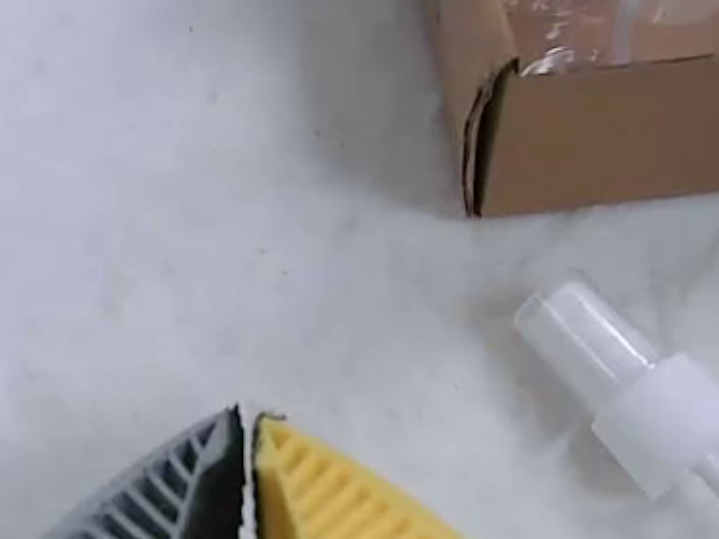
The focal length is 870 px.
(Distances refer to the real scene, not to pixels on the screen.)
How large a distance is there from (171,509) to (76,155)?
0.122 m

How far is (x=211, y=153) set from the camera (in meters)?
0.206

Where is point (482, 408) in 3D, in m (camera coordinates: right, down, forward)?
(0.024, 0.028, 0.177)

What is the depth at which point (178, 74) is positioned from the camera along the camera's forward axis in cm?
21.7

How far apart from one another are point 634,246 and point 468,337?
0.138 feet

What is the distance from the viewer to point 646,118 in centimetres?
16.4

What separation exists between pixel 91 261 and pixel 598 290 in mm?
111

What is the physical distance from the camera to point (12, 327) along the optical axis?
7.33 inches

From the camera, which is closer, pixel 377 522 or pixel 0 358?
pixel 377 522

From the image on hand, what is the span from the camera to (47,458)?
173 mm

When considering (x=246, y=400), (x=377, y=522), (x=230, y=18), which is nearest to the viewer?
(x=377, y=522)

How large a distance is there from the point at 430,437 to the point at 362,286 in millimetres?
36

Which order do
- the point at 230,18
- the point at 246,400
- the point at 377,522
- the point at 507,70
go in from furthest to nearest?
the point at 230,18 > the point at 246,400 > the point at 507,70 > the point at 377,522

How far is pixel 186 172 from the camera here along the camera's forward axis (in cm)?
20.4

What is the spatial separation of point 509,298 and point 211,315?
0.064 meters

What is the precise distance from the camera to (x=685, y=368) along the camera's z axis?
0.513 feet

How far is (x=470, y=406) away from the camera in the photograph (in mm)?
177

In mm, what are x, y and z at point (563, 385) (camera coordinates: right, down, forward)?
(41, 23, 179)

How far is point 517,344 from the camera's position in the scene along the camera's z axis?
7.20 inches

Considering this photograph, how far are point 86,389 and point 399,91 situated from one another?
10.1 cm

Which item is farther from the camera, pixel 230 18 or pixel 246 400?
pixel 230 18

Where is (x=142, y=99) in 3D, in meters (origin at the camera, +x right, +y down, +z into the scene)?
(-0.054, -0.042, 0.214)
